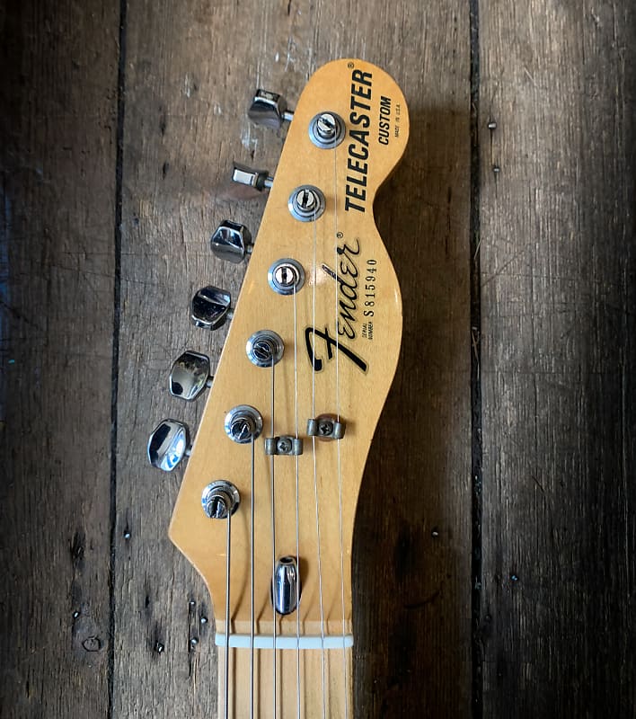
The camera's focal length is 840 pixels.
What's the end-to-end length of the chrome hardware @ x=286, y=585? 1.8cm
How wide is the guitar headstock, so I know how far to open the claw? 6.3cm
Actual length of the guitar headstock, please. 18.2cm
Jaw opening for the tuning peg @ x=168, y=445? 1.3cm
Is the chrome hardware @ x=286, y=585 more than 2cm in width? no
